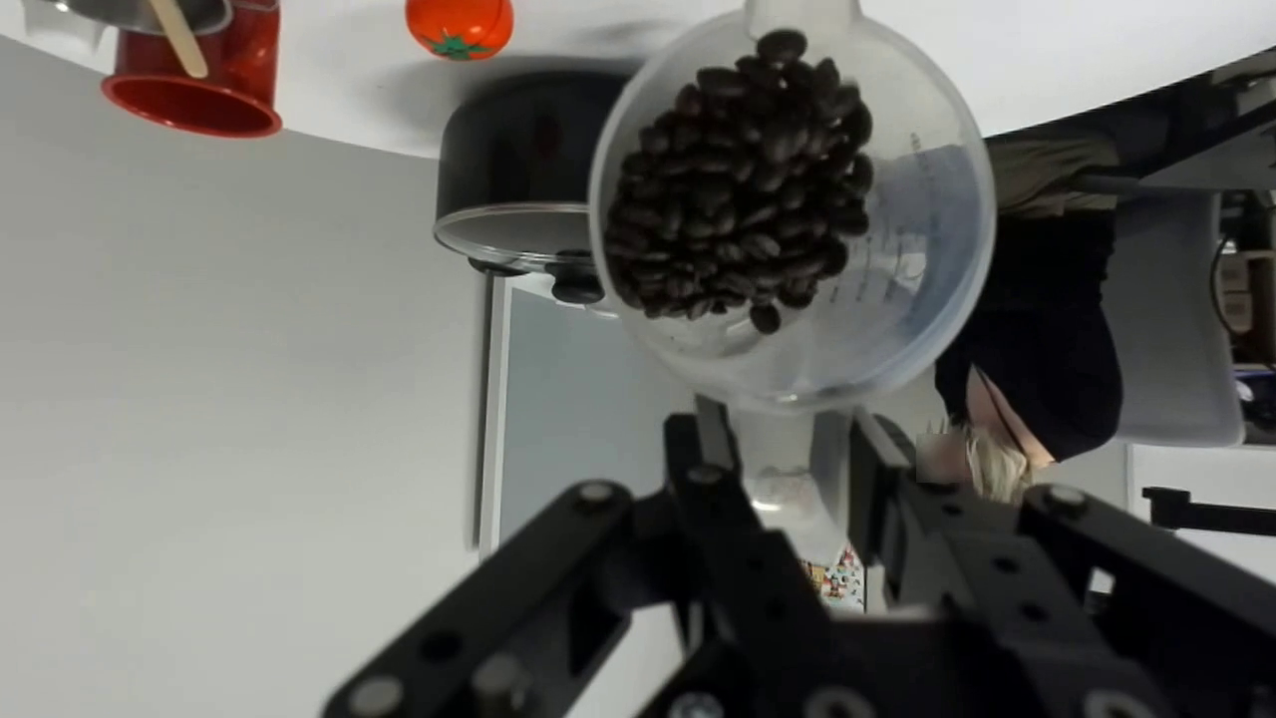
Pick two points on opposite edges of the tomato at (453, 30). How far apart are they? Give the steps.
Physical size ≈ 5.6 cm
Edges: (410, 30), (511, 30)
Size in pixels = 511 − 410 = 101 px
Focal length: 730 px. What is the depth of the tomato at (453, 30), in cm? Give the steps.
Distance from the camera = focal length × physical size / size in pixels = 730 × 5.6 / 101 = 40.5 cm
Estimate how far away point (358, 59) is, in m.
0.513
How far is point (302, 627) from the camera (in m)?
0.965
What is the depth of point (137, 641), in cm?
77.4
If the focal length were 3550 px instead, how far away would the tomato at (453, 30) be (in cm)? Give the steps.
Distance from the camera = focal length × physical size / size in pixels = 3550 × 5.6 / 101 = 196.8 cm
